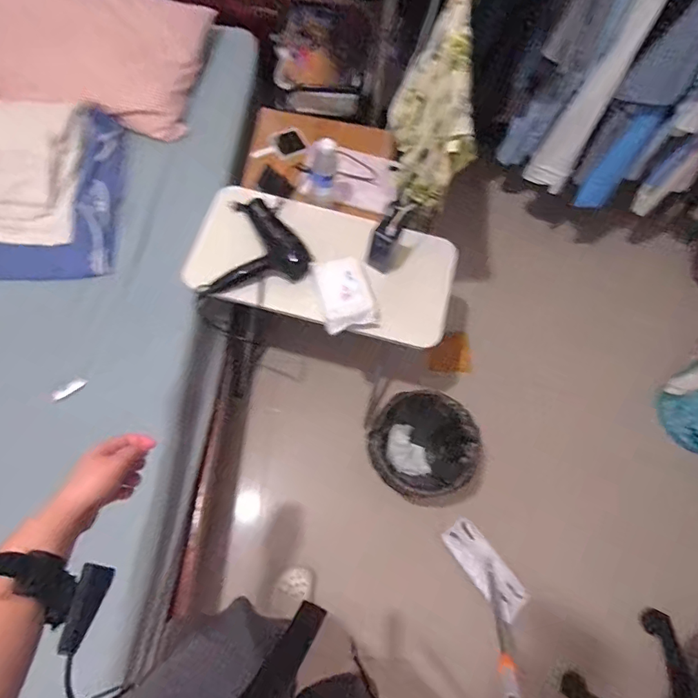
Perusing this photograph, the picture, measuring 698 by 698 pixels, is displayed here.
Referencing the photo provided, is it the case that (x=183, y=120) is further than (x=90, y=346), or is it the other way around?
(x=183, y=120)

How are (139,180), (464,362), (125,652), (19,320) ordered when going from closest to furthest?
(125,652) < (19,320) < (139,180) < (464,362)

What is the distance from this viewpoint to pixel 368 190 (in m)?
1.24

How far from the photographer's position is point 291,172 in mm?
1170

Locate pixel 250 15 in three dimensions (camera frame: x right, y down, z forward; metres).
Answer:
(-0.266, -0.902, 1.265)

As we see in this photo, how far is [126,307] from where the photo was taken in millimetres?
1076

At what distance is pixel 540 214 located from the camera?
192.9 centimetres

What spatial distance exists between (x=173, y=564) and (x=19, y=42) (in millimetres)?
1407

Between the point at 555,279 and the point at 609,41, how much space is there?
3.184ft

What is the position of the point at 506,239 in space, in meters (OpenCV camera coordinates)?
(0.659, -0.457, 1.957)

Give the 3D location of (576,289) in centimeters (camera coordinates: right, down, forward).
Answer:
(93.4, -24.2, 192.3)

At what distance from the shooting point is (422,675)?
126.7cm

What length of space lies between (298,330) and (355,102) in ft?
2.33

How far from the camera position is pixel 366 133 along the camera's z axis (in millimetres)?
1532

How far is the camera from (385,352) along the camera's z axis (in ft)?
4.82

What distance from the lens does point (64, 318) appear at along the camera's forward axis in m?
1.03

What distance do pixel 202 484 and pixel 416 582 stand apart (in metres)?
0.68

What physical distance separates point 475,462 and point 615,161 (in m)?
0.93

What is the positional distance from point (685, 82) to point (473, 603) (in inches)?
54.96

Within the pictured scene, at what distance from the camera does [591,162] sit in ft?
4.41

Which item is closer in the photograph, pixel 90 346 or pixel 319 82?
pixel 90 346

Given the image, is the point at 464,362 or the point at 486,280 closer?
the point at 464,362

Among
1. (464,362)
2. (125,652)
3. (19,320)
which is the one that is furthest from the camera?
(464,362)
